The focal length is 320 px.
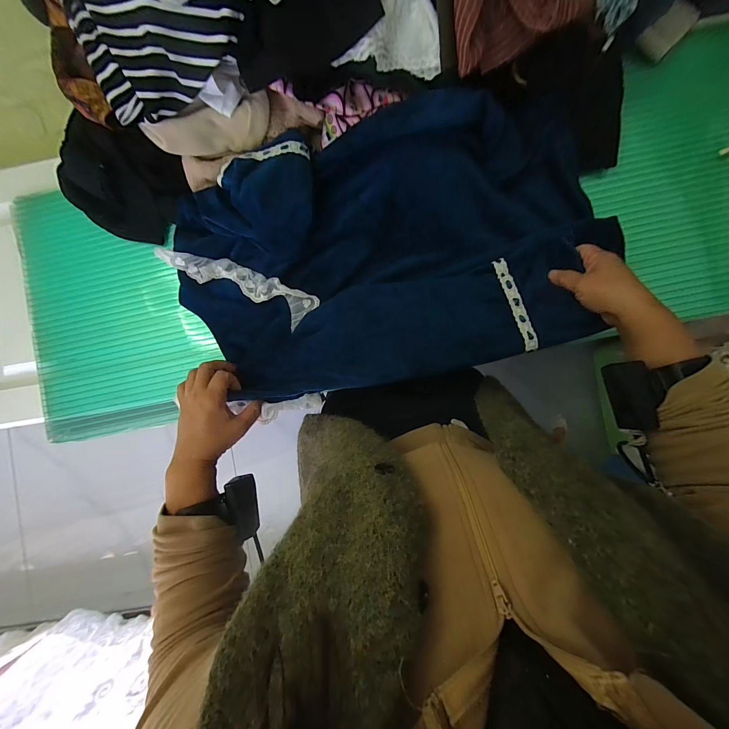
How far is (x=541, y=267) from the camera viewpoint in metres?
0.428

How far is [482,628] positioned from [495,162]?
1.647 feet

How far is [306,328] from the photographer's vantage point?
439 mm

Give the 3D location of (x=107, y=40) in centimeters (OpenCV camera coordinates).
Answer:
(-28.0, -35.3, 34.7)

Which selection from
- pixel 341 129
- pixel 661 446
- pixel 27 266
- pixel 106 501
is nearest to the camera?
pixel 661 446

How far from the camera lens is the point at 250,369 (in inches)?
17.96

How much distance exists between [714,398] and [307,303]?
1.488 ft

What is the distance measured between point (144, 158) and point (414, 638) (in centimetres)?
60.1

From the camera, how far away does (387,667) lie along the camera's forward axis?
150 mm

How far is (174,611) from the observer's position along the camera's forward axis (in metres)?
0.312

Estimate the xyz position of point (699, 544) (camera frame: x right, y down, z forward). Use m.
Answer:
(0.218, 0.117, 0.207)

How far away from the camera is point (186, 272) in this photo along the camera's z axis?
1.538 feet

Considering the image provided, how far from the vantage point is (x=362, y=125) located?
40.8 cm

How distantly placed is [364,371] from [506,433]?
0.201 metres

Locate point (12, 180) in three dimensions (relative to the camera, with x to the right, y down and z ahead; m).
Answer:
(-0.593, -0.310, 0.536)

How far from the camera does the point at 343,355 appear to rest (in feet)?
1.434

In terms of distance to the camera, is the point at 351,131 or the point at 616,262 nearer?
the point at 616,262

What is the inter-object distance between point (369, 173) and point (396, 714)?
50.4 cm

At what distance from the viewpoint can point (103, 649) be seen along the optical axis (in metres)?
0.746

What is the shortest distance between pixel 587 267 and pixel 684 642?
0.372 m

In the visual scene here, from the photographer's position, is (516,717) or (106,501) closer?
(516,717)

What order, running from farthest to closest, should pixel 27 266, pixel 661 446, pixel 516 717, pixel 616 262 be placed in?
1. pixel 27 266
2. pixel 616 262
3. pixel 661 446
4. pixel 516 717

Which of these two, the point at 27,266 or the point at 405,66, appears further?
the point at 27,266
